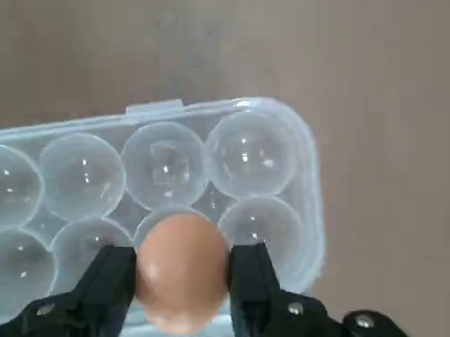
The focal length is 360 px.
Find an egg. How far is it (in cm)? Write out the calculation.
Pixel: (182, 254)
Endpoints: (182, 214), (182, 334)
Size in the image = 334 - 214 = 120 px
Actual size ≈ 4.2 cm
Depth = focal length · actual size / size in the image = 360 · 4.2 / 120 = 12.6 cm
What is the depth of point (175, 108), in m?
0.19
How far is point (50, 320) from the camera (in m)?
0.09
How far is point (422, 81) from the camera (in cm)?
22.4
